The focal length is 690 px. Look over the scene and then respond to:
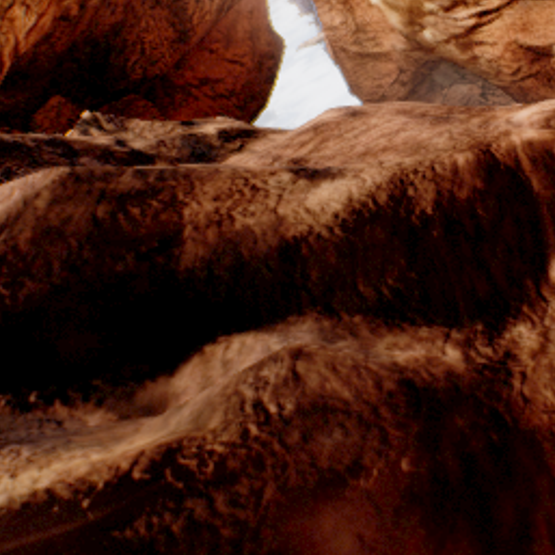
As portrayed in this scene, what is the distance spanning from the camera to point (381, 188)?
18.4 ft

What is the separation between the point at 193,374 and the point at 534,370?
2.31 metres

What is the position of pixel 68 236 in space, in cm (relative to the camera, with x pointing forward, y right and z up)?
(569, -149, 37)

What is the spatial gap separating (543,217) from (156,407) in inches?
123

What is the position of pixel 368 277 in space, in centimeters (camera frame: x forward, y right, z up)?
(526, 69, 1)

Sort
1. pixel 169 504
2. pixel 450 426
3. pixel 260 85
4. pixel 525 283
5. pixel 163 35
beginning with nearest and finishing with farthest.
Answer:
pixel 169 504, pixel 450 426, pixel 525 283, pixel 163 35, pixel 260 85

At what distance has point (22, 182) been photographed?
6198mm

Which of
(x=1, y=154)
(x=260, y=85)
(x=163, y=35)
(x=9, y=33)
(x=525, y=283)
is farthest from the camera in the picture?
(x=260, y=85)

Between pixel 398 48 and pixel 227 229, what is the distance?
2237 cm

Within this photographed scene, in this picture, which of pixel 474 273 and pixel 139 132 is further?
pixel 139 132

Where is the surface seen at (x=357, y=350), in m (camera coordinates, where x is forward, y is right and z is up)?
(4.66, 0.54, -0.45)

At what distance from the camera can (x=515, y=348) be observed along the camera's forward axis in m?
4.76

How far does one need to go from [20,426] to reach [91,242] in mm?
1313

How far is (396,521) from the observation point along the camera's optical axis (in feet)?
12.6

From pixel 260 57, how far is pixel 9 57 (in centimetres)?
1944

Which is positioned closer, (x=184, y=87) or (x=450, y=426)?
(x=450, y=426)

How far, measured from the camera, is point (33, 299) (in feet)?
18.0

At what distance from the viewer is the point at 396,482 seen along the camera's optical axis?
153 inches

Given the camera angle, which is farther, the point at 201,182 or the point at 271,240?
the point at 201,182

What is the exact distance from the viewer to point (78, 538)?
145 inches

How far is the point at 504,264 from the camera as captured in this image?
521 centimetres

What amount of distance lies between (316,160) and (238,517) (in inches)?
165

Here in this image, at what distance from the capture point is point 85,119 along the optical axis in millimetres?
13000
